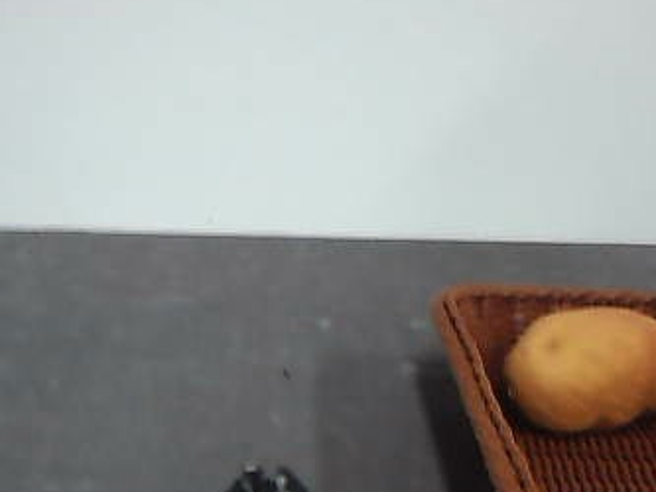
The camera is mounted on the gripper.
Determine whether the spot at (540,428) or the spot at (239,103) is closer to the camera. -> The spot at (540,428).
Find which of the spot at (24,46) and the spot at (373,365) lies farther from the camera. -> The spot at (24,46).
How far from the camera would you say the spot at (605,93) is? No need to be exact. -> 76 cm.
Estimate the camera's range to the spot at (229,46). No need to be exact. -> 72 cm.
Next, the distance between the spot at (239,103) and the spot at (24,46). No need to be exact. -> 17 cm.
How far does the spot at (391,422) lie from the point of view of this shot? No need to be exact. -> 48 cm.
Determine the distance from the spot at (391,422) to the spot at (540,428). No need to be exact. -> 8 cm.
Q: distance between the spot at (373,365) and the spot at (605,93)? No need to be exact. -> 35 cm.
